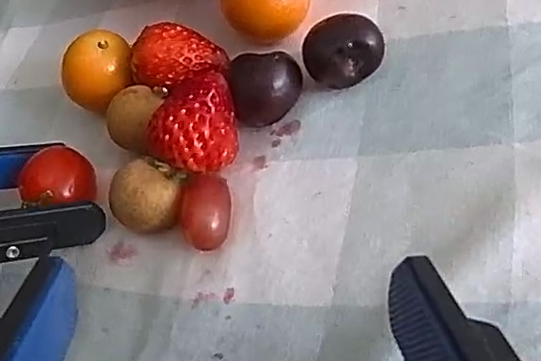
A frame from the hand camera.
[request] Would pulling the strawberry at (x=192, y=131) toward the tomato at (x=54, y=175) mean dragging it to the right in the image?
[reply] no
[request] When swapping the tomato at (x=54, y=175) and the strawberry at (x=192, y=131), which object travels toward the left of the frame: the tomato at (x=54, y=175) or the strawberry at (x=192, y=131)?
[reply] the strawberry
